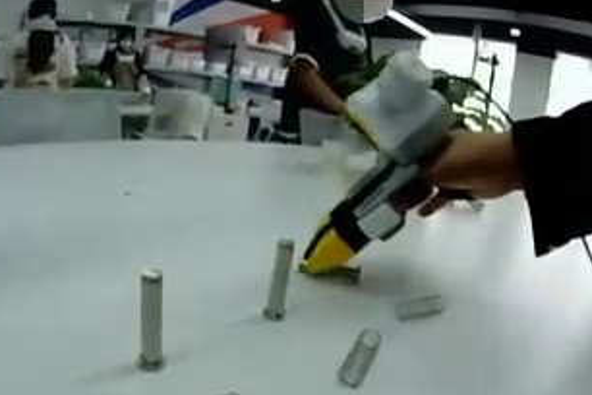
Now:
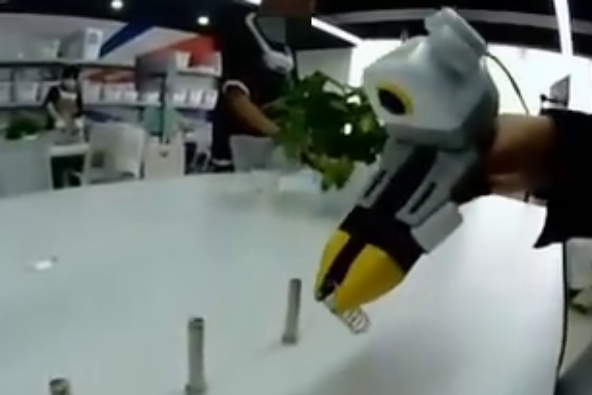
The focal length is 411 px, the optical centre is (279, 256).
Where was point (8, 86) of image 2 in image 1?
[76, 44]
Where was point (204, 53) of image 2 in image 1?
[274, 30]
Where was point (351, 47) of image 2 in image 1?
[421, 39]
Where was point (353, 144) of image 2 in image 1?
hidden
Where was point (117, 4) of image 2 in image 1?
out of view
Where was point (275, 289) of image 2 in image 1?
hidden
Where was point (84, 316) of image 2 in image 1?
[160, 243]
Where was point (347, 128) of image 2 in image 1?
hidden
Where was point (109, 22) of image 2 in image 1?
out of view
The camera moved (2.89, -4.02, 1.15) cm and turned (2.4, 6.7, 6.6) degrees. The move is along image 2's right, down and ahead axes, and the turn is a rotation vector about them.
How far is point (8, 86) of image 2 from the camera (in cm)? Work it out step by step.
Same point in image 1: (76, 44)
Lens distortion: too large to triangulate
Depth by eye: about 340.8 cm
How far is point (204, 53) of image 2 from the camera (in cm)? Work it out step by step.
Same point in image 1: (274, 30)
Lens distortion: too large to triangulate
Depth by eye: about 465.3 cm
